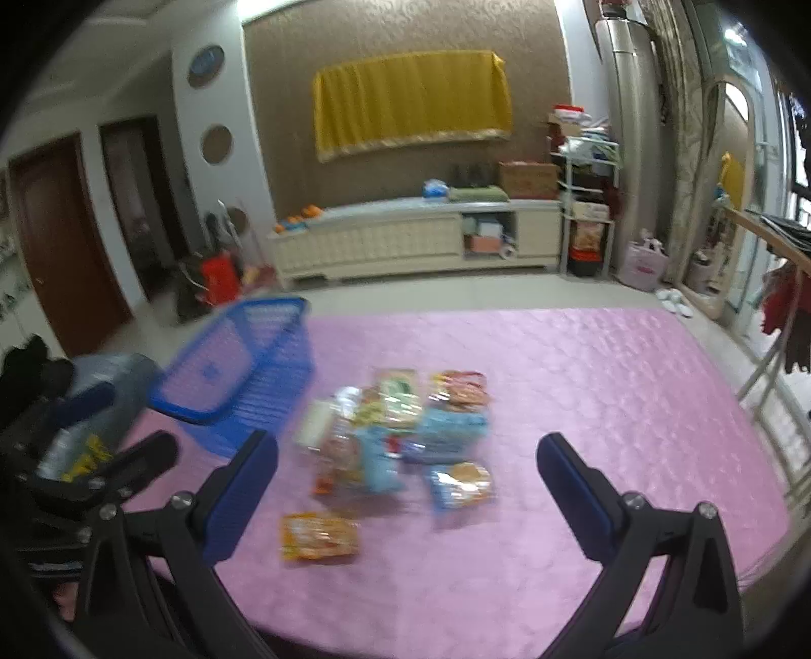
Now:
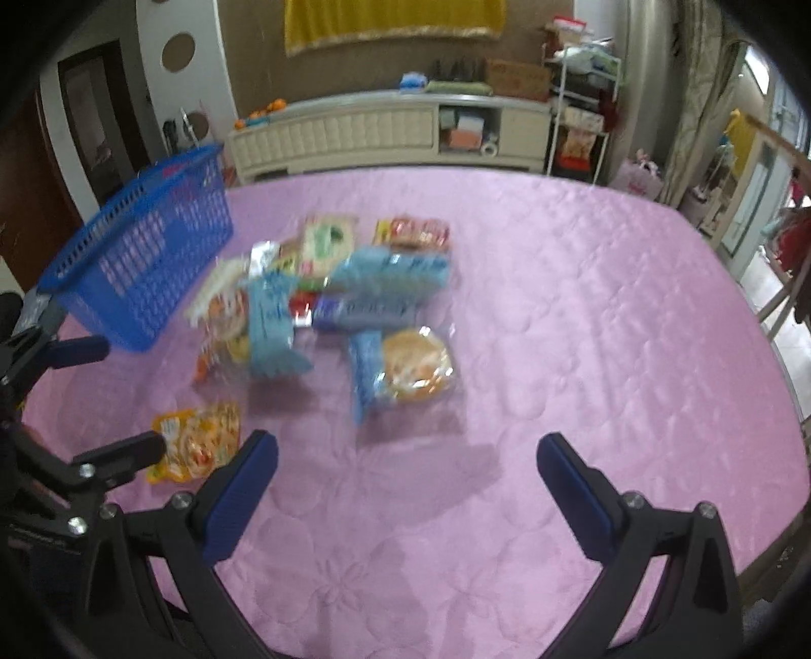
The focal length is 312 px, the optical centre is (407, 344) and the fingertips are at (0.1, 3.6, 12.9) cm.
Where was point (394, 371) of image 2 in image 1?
[458, 489]
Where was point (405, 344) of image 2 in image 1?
[462, 472]
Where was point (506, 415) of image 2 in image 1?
[523, 509]
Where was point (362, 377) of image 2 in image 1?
[438, 493]
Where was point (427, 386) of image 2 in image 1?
[478, 496]
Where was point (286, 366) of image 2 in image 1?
[389, 488]
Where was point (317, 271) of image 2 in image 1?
[400, 422]
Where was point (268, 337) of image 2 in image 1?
[378, 471]
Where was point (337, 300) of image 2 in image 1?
[416, 443]
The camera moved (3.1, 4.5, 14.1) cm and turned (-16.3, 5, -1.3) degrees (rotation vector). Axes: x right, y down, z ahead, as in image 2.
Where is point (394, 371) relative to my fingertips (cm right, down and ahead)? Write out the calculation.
Same point in image 1: (458, 489)
Lens distortion: too large to triangulate
Depth ~ 19.2 cm
Right of the camera = (x - centre x) * depth / focal length = (394 - 407) * 19.2 / 312 = -0.8 cm
Down from the camera = (y - centre y) * depth / focal length = (371 - 344) * 19.2 / 312 = 1.7 cm
Offset = (right, down, depth) - fingertips = (-0.8, 1.7, 19.2) - (0.1, 3.6, 12.9) = (-0.9, -1.9, 6.3) cm
Between the fingers? no
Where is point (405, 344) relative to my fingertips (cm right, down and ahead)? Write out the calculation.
Same point in image 1: (462, 472)
Lens distortion: too large to triangulate
Depth ~ 20.4 cm
Right of the camera = (x - centre x) * depth / focal length = (405 - 407) * 20.4 / 312 = -0.1 cm
Down from the camera = (y - centre y) * depth / focal length = (344 - 344) * 20.4 / 312 = 0.0 cm
Offset = (right, down, depth) - fingertips = (-0.1, 0.0, 20.4) - (0.1, 3.6, 12.9) = (-0.2, -3.6, 7.5) cm
Between the fingers? no
